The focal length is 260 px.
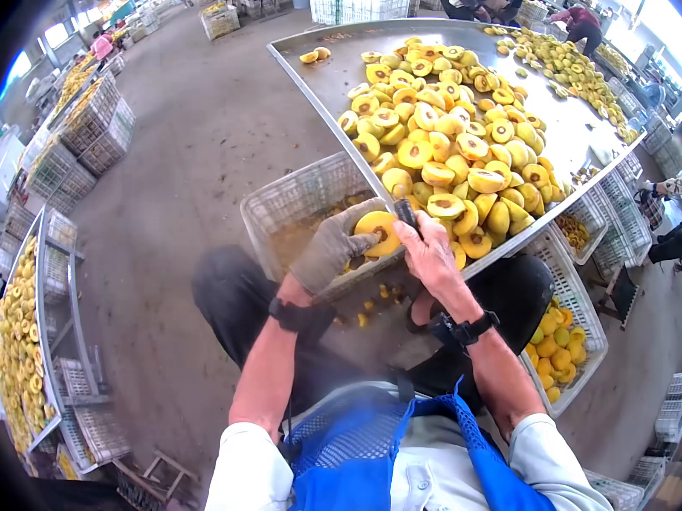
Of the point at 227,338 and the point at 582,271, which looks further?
the point at 582,271

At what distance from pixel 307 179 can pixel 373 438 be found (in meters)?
0.705

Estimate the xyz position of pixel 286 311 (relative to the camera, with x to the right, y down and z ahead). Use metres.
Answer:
(-0.074, 0.076, 0.348)

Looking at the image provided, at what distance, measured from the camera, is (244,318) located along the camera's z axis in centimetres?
39.2

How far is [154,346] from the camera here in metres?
0.836

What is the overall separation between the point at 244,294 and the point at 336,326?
521 mm

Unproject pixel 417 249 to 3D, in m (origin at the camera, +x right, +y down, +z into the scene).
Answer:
(0.104, -0.008, 0.348)

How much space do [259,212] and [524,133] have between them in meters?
0.830

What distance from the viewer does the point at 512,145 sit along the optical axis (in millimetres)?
478

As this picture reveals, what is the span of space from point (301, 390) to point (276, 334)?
161 millimetres

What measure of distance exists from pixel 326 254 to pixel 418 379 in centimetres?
33.7

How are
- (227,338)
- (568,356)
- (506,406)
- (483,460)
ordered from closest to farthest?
1. (483,460)
2. (506,406)
3. (227,338)
4. (568,356)

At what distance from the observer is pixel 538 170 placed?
1.530 feet

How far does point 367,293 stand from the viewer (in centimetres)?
87.6

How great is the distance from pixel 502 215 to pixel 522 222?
72mm

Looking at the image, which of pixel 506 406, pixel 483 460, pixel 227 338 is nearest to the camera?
pixel 483 460

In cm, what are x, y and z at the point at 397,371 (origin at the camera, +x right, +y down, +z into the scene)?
(10.8, 22.9, 46.9)

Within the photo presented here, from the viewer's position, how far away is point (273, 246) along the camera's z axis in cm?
95.4

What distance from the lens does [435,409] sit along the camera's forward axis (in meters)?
0.327

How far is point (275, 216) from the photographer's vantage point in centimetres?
85.8

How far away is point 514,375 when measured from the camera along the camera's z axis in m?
0.274

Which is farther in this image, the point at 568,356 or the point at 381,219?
the point at 568,356

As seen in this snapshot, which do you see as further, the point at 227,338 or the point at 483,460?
the point at 227,338
